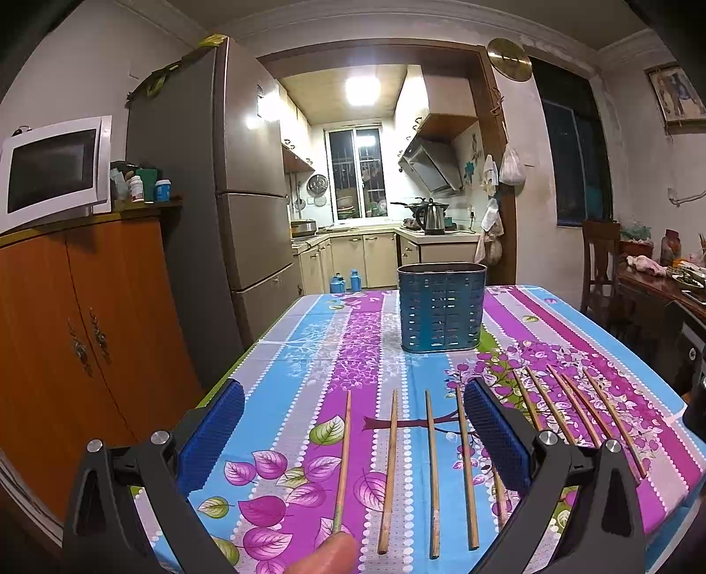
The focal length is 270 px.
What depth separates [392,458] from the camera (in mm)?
254

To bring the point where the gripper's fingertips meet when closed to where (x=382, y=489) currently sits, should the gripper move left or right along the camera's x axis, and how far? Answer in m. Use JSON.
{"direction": "right", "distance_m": 0.030}

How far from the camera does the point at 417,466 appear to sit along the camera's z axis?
0.787 ft

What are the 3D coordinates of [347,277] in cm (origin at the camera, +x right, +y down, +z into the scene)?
(-5.9, -28.0, 338.5)

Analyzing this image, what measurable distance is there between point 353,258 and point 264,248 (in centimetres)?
227.4

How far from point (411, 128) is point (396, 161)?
1.339 metres

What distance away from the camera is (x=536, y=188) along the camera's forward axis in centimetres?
132.2

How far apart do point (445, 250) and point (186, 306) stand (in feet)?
5.182

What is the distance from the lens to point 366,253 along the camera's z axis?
3.269 meters

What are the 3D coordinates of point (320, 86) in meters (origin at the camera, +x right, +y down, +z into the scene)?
(-0.317, -2.115, 2.060)

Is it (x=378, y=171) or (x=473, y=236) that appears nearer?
(x=473, y=236)

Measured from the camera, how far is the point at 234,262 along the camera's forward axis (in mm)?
881

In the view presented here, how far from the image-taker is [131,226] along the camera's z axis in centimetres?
62.9

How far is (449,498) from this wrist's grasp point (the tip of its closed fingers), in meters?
0.188

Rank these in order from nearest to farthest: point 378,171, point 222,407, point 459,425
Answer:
point 222,407, point 459,425, point 378,171

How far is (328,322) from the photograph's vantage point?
0.637 metres

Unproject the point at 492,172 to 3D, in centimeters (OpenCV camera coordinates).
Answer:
(87.7, -79.9, 140.5)

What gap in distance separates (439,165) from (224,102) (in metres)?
1.984

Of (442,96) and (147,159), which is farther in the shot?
(442,96)

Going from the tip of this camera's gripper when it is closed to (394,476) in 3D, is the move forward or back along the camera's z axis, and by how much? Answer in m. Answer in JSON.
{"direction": "forward", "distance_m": 0.101}

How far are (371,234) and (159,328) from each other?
9.079 ft

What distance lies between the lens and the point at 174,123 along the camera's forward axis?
0.741 m

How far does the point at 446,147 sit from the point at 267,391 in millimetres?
2528

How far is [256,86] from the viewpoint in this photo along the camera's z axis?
88.2cm

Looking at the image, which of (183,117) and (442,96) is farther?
(442,96)

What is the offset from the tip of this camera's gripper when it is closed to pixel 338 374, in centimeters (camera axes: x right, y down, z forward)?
(-2.2, 8.5, 29.7)

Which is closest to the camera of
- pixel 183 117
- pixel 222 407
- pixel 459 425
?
pixel 222 407
